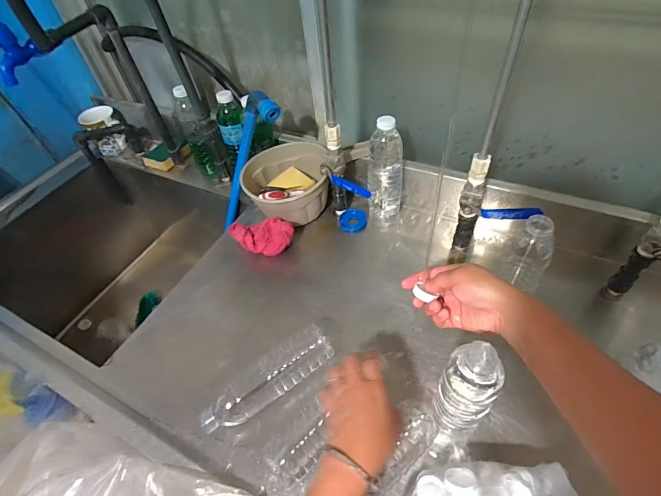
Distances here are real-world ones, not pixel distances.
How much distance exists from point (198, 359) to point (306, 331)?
0.188 meters

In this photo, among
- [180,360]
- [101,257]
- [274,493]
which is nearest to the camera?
[274,493]

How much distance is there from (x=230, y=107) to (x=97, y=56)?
59.1 centimetres

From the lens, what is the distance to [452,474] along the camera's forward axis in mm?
415

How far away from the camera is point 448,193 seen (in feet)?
2.374

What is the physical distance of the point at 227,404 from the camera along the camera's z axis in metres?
0.521

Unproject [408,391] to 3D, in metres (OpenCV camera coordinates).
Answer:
(0.112, 0.208, 0.541)

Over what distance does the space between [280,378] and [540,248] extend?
391mm

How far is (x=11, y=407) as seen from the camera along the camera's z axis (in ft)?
3.560

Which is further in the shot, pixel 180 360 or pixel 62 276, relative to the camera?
pixel 62 276

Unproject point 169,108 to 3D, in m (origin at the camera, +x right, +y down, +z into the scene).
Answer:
(-0.403, -0.349, 0.937)

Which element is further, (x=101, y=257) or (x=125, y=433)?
(x=101, y=257)

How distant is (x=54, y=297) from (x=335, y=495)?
3.264 ft

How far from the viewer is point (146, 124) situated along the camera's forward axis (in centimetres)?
103.7

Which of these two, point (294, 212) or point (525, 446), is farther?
point (294, 212)

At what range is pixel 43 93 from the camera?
1103mm

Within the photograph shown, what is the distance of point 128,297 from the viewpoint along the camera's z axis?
117.4cm

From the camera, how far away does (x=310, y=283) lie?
2.270ft

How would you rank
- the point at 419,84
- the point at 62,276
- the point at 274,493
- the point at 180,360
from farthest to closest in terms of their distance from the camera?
the point at 62,276 → the point at 419,84 → the point at 180,360 → the point at 274,493

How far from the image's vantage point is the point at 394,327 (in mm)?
603

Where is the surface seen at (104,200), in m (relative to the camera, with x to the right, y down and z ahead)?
(-0.658, -0.139, 1.087)

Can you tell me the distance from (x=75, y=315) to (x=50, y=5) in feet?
2.714

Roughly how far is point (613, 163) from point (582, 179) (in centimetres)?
5.1
